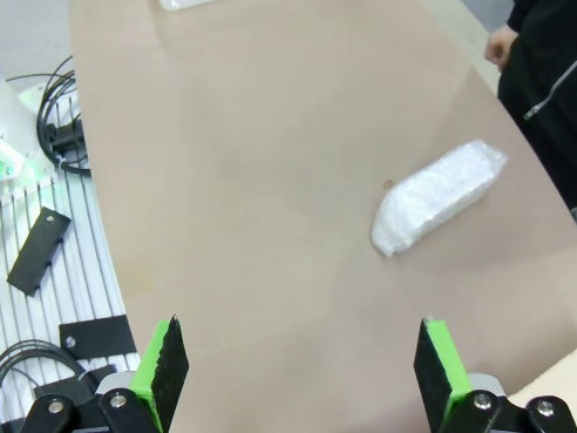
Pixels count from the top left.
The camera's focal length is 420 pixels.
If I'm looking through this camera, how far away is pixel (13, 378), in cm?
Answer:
55.6 centimetres.
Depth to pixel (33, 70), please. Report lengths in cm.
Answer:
174.2 centimetres.
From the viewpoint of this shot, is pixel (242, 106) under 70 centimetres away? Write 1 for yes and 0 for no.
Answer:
1
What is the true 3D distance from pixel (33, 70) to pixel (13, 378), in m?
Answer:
1.733 metres.
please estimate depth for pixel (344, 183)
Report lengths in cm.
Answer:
53.1 centimetres.
